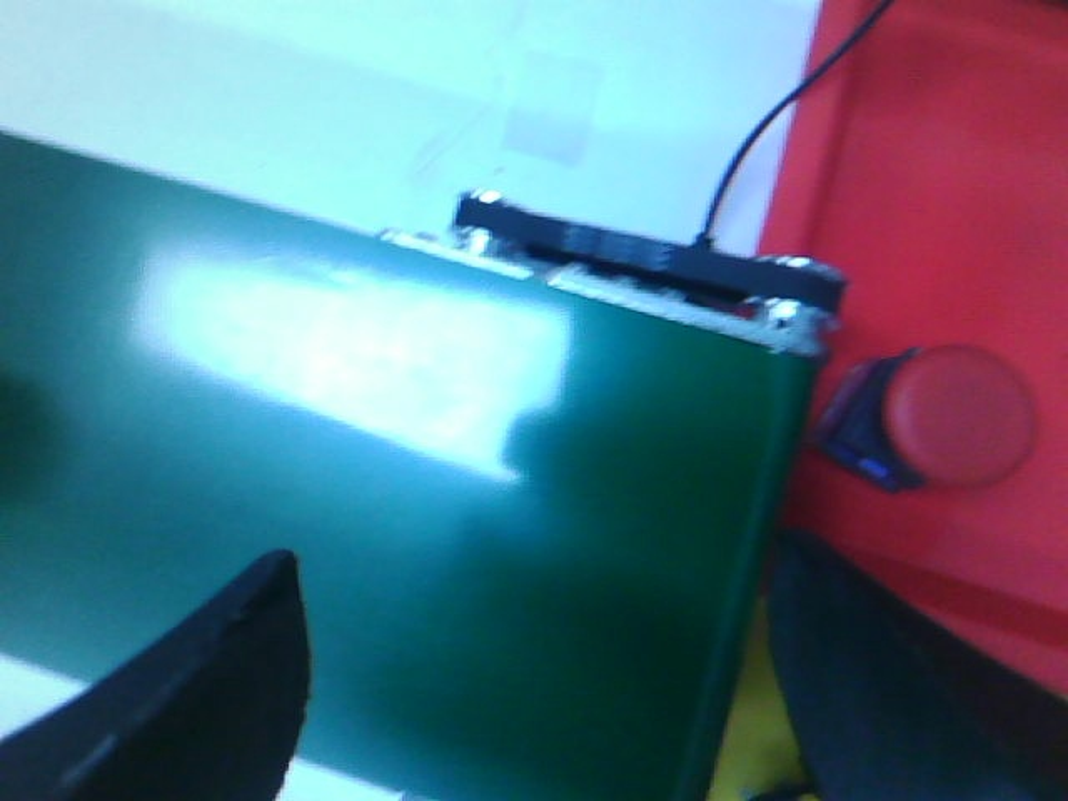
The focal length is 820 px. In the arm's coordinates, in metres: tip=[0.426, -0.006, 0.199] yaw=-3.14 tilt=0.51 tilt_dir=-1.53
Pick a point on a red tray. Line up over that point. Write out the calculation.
Red tray: pixel (925, 176)
Where the gripper would land: (556, 558)
Gap right in the image ~ 0.134 m
Gap up in the image ~ 0.129 m
Image right, in the arm's axes = (cos(yaw), sin(yaw)) = (cos(-3.14), sin(-3.14)) = (-1.000, -0.002)
Image up, in the arm's axes = (-sin(yaw), cos(yaw)) = (0.002, -1.000)
Move = gap right * image right + gap up * image up = 0.134 * (-1.000, -0.002) + 0.129 * (0.002, -1.000) = (-0.134, -0.129) m
New position = tip + move = (0.426, -0.006) + (-0.134, -0.129) = (0.292, -0.135) m
Distance to move = sqrt((-0.134)**2 + (-0.129)**2) = 0.186 m
Lined up already (within 0.02 m)? 0.186 >= 0.02, so no
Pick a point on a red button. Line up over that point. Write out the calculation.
Red button: pixel (958, 409)
Where the gripper would land: (556, 558)
Gap right in the image ~ 0.105 m
Gap up in the image ~ 0.037 m
Image right, in the arm's axes = (cos(yaw), sin(yaw)) = (cos(-3.14), sin(-3.14)) = (-1.000, -0.002)
Image up, in the arm's axes = (-sin(yaw), cos(yaw)) = (0.002, -1.000)
Move = gap right * image right + gap up * image up = 0.105 * (-1.000, -0.002) + 0.037 * (0.002, -1.000) = (-0.105, -0.037) m
New position = tip + move = (0.426, -0.006) + (-0.105, -0.037) = (0.321, -0.043) m
Distance to move = sqrt((-0.105)**2 + (-0.037)**2) = 0.111 m
Lined up already (within 0.02 m)? 0.111 >= 0.02, so no
